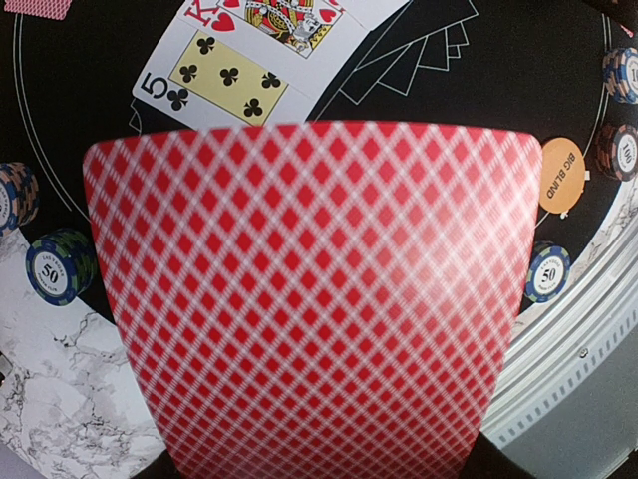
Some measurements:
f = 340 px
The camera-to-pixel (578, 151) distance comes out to 17 cm.
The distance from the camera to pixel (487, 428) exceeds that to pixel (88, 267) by 9 cm.
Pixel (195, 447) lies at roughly 5 cm from the camera.
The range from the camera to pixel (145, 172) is 4 cm.
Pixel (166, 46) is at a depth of 14 cm.
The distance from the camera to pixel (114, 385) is 20 cm.
